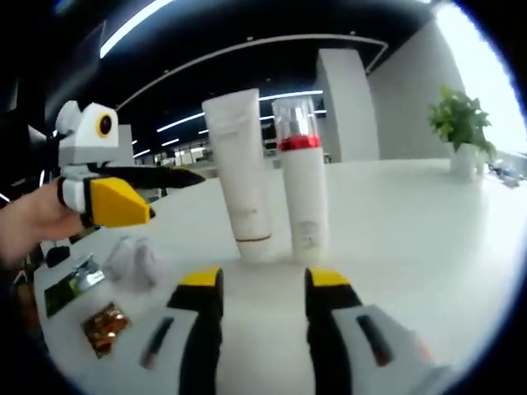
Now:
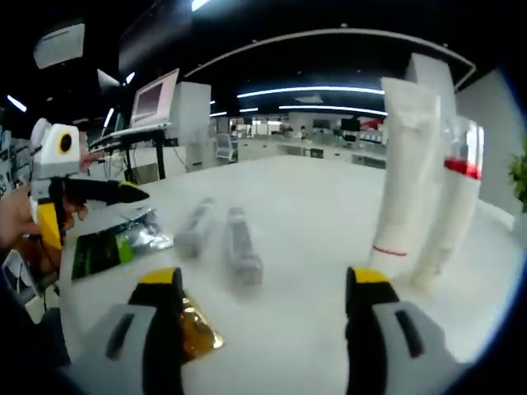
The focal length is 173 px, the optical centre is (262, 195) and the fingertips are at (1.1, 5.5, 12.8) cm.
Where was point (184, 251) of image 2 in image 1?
[111, 277]
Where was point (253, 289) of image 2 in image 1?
[153, 288]
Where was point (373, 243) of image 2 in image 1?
[235, 237]
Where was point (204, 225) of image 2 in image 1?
[121, 256]
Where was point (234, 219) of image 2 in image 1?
[139, 245]
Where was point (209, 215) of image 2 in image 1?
[125, 248]
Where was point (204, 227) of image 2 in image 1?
[122, 257]
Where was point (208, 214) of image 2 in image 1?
[124, 247]
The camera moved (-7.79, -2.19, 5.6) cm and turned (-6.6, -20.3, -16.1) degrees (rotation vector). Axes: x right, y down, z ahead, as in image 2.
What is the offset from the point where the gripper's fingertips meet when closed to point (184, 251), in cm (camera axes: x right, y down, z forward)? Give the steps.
Match in image 1: (111, 277)
Lens distortion: too large to triangulate
Depth ~ 16.0 cm
Right of the camera ~ -8.2 cm
Down from the camera ~ 5.9 cm
From the fingertips = (right, down, depth) - fingertips = (-8.2, 5.9, 16.0) - (1.1, 5.5, 12.8) = (-9.3, 0.4, 3.2) cm
Between the fingers? no
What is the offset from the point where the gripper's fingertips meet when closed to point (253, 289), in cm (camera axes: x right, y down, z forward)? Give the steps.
Match in image 1: (153, 288)
Lens distortion: too large to triangulate
Depth ~ 13.3 cm
Right of the camera ~ -0.8 cm
Down from the camera ~ 8.1 cm
From the fingertips = (right, down, depth) - fingertips = (-0.8, 8.1, 13.3) - (1.1, 5.5, 12.8) = (-1.9, 2.6, 0.5) cm
Between the fingers? no
